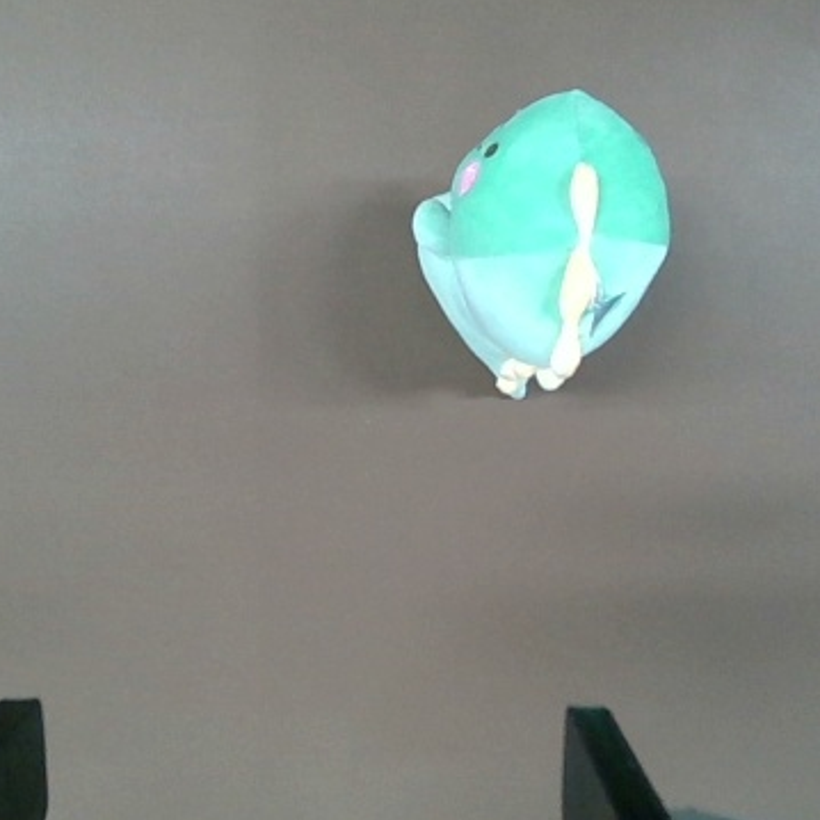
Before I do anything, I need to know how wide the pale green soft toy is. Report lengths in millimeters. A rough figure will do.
107
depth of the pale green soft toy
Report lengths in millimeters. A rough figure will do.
395
